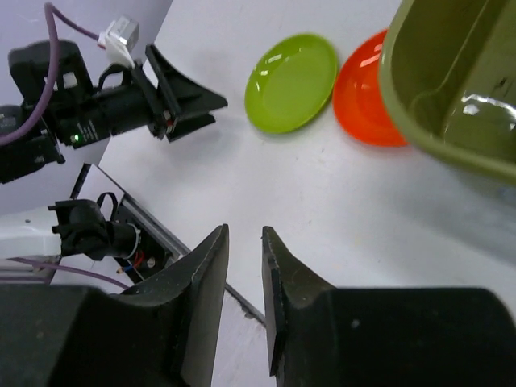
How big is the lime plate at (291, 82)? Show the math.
Real span ≈ 14.9 cm
Opposite edges: (262, 131), (319, 36)
Apparent span = √((319 − 262)² + (131 − 36)²) = 111 px
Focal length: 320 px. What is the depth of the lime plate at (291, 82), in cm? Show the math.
Distance = focal length × real span / apparent span = 320 × 14.9 / 111 = 43.0 cm
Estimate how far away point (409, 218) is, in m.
0.324
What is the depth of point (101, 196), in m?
0.703
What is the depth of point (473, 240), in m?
0.287
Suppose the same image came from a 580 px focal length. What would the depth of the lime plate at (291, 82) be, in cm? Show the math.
Distance = focal length × real span / apparent span = 580 × 14.9 / 111 = 77.9 cm
